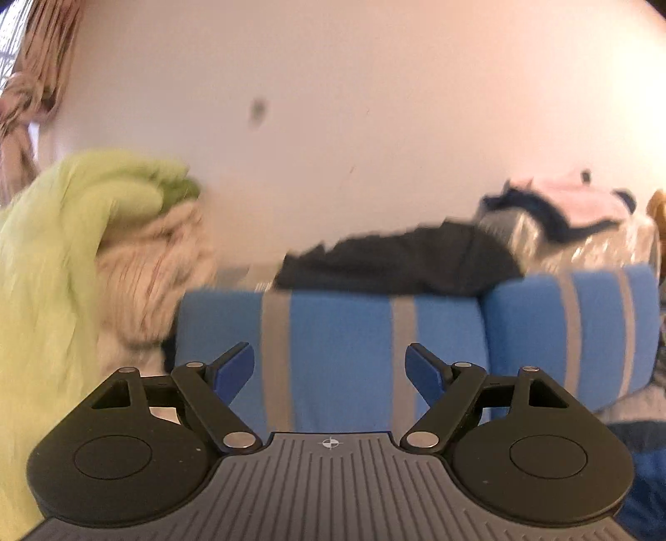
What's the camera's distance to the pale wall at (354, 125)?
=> 0.698 m
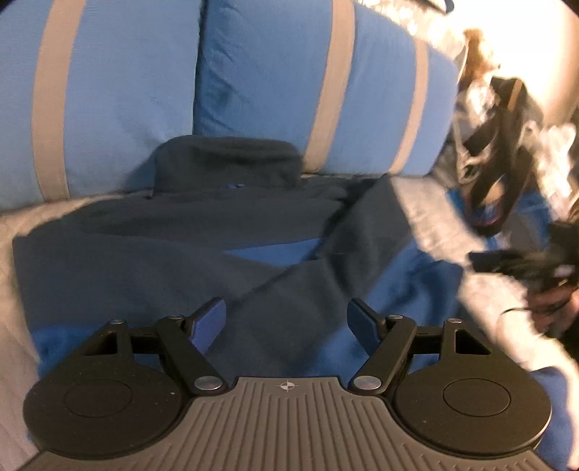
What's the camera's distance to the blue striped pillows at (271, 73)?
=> 0.286 m
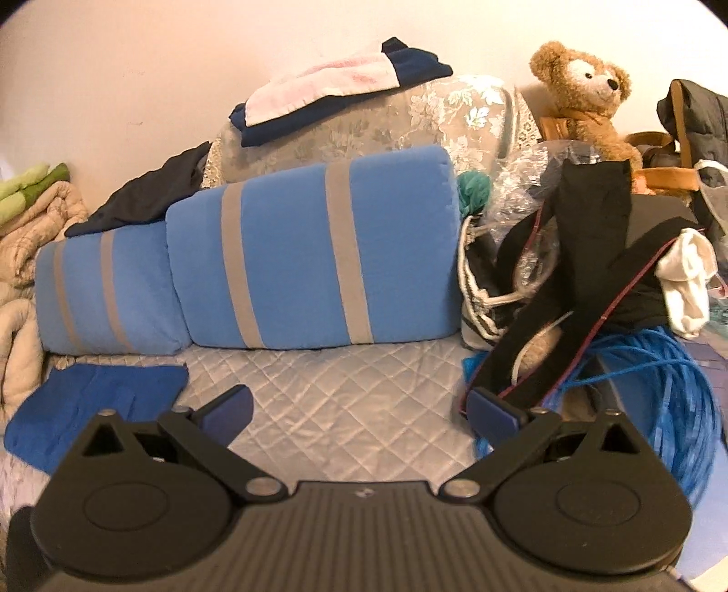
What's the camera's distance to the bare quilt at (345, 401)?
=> 0.533 m
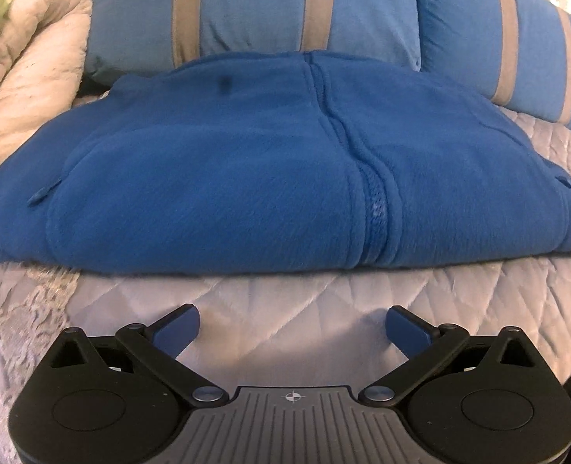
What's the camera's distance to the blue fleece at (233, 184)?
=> 0.131 m
